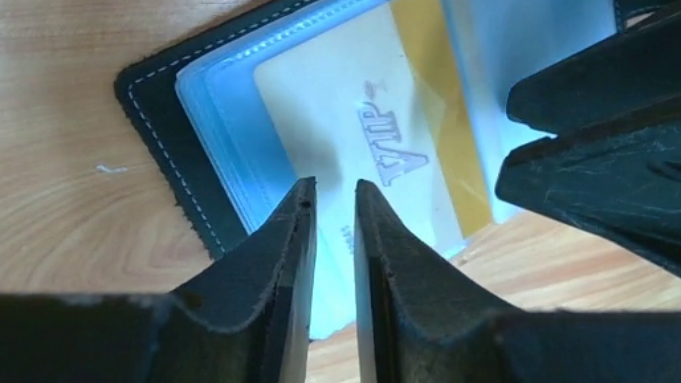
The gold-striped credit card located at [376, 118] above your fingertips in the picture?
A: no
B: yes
B
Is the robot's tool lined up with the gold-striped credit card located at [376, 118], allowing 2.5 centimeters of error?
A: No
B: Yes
B
